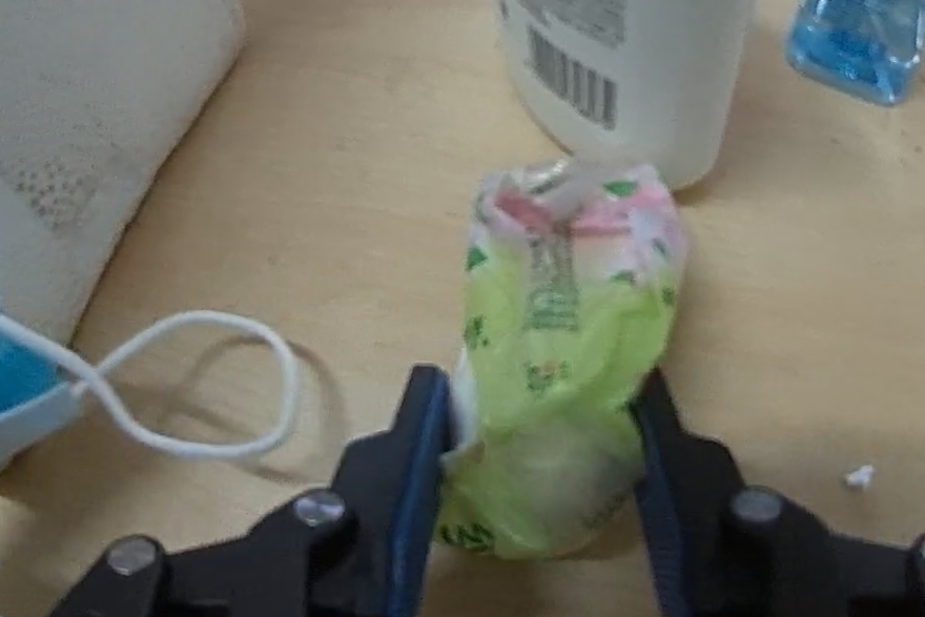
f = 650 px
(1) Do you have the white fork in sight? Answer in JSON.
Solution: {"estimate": false}
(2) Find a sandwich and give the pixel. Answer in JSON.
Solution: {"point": null}
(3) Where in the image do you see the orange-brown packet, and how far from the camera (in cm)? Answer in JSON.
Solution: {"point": null, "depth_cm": null}
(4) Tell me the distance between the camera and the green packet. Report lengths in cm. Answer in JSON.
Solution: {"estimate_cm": 10.1}
